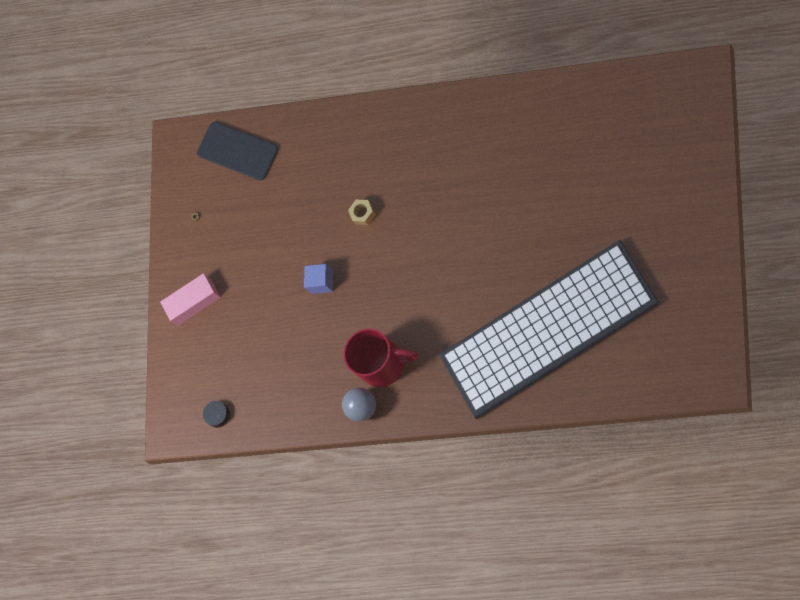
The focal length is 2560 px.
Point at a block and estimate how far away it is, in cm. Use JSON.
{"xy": [318, 278], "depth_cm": 435.3}
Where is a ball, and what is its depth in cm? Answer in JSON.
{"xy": [359, 404], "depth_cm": 424.6}
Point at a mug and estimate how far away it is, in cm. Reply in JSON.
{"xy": [375, 357], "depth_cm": 431.6}
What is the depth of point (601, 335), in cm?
418.7
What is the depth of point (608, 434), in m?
5.13
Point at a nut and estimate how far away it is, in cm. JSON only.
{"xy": [366, 217], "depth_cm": 437.6}
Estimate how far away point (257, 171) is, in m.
4.48
